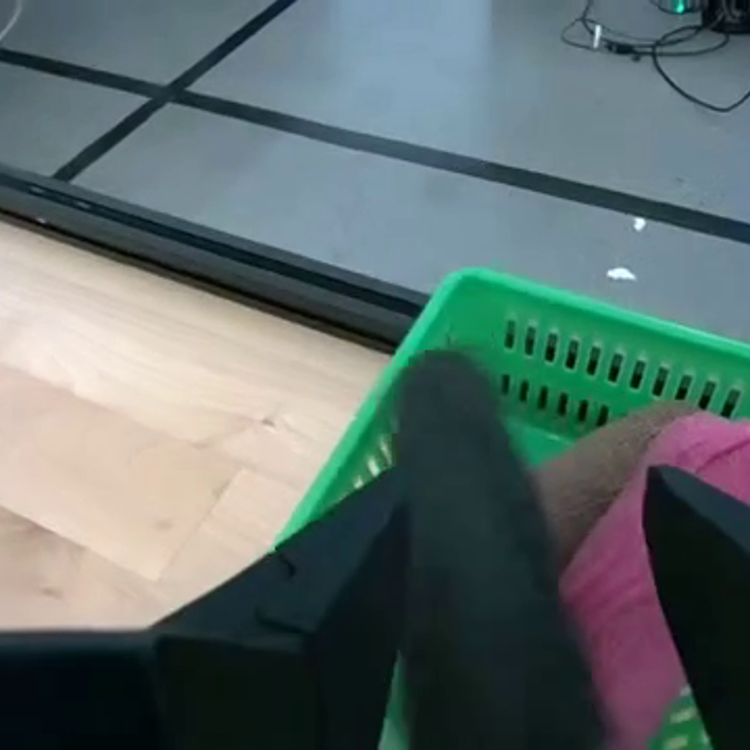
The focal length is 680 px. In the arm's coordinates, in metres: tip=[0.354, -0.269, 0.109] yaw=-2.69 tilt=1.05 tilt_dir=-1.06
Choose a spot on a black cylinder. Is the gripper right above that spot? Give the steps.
Black cylinder: pixel (480, 501)
Spot straight below the gripper: (529, 547)
Gap right in the image: about -0.009 m
Gap up in the image: about 0.011 m
Image right, in the arm's axes = (cos(yaw), sin(yaw)) = (cos(-2.69), sin(-2.69)) = (-0.900, -0.436)
Image up, in the arm's axes = (-sin(yaw), cos(yaw)) = (0.436, -0.900)
Move = gap right * image right + gap up * image up = -0.009 * (-0.900, -0.436) + 0.011 * (0.436, -0.900) = (0.013, -0.006) m
New position = tip + move = (0.354, -0.269) + (0.013, -0.006) = (0.367, -0.275) m
Length of the move = sqrt(0.013^2 + (-0.006)^2) = 0.014 m
Lined up (within 0.02 m)? 0.014 < 0.02, so yes
